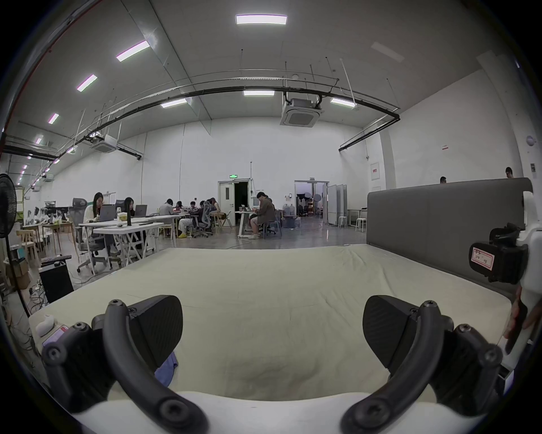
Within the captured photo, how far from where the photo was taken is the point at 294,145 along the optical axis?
7178 millimetres

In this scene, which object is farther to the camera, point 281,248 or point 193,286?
point 281,248

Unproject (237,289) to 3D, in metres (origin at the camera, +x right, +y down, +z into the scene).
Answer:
(-0.157, 0.330, 0.684)

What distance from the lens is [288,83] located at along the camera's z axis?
14.136 feet

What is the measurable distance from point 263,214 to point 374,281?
3.695 meters

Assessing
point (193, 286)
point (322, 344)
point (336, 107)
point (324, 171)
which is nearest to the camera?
point (322, 344)

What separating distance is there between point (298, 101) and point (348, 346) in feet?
14.849

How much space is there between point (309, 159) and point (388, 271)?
735.1 cm

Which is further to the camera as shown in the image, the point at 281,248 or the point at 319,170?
the point at 319,170

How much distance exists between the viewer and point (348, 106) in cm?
541.9

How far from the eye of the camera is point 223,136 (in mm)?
6823

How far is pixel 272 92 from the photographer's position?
487.0 centimetres

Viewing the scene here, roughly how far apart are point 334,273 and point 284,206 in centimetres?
627.3

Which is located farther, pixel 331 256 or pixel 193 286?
pixel 331 256

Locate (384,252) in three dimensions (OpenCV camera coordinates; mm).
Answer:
(907, 283, 1067)

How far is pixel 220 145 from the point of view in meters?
6.851

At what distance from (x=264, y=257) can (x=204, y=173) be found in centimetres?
687.0

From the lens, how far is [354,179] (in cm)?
758.2

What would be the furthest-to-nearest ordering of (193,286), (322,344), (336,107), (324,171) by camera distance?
(324,171), (336,107), (193,286), (322,344)

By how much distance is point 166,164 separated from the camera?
21.724 ft

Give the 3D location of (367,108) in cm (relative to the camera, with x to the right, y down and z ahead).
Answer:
(438.6, -493.9, 533.3)

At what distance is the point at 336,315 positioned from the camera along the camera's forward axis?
0.460m

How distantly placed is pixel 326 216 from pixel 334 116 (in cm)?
508.9
